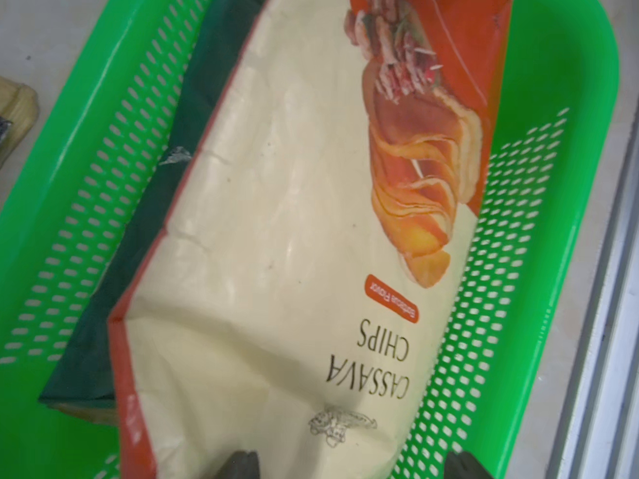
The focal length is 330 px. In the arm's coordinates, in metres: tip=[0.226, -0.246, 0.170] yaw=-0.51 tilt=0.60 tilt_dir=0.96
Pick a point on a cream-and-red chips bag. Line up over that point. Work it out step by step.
Cream-and-red chips bag: at (280, 315)
Going straight down, the gripper lands at: (336, 435)
Offset right in the picture ~ -0.018 m
Offset up in the picture ~ 0.039 m
Picture right, in the arm's axes = (cos(yaw), sin(yaw)) = (cos(-0.51), sin(-0.51)) = (0.873, -0.488)
Picture up, in the arm's axes = (-sin(yaw), cos(yaw)) = (0.488, 0.873)
Move = offset right * picture right + offset up * picture up = -0.018 * (0.873, -0.488) + 0.039 * (0.488, 0.873) = (0.003, 0.043) m
Target = tip + move = (0.226, -0.246) + (0.003, 0.043) = (0.229, -0.203) m
Distance to move = sqrt(0.003**2 + 0.043**2) = 0.043 m
Lined up before moving (within 0.02 m)? 0.043 >= 0.02, so no
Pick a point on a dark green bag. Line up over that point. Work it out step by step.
Dark green bag: at (79, 388)
Going straight down, the gripper lands at: (336, 435)
Offset right in the picture ~ -0.125 m
Offset up in the picture ~ 0.006 m
Picture right, in the arm's axes = (cos(yaw), sin(yaw)) = (cos(-0.51), sin(-0.51)) = (0.873, -0.488)
Picture up, in the arm's axes = (-sin(yaw), cos(yaw)) = (0.488, 0.873)
Move = offset right * picture right + offset up * picture up = -0.125 * (0.873, -0.488) + 0.006 * (0.488, 0.873) = (-0.106, 0.066) m
Target = tip + move = (0.226, -0.246) + (-0.106, 0.066) = (0.120, -0.180) m
Distance to move = sqrt((-0.106)**2 + 0.066**2) = 0.125 m
Lined up before moving (within 0.02 m)? 0.125 >= 0.02, so no
